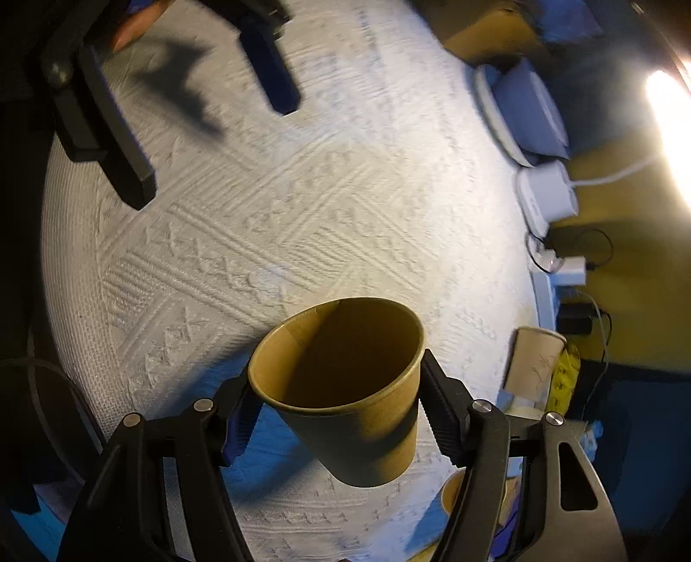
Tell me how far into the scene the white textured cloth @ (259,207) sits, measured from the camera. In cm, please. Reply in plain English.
Around 13.5 cm.

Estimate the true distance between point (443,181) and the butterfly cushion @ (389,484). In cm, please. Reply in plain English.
No butterfly cushion in view, so I can't say.

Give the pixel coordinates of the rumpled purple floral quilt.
I can't tell, because I don't see any rumpled purple floral quilt.

